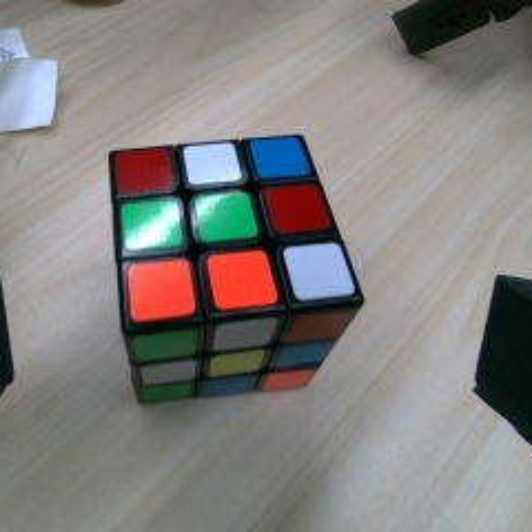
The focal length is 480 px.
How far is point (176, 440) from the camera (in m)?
0.148
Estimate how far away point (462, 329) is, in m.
0.171
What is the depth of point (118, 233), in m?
0.118
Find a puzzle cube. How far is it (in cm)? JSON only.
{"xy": [240, 293], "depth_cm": 10.9}
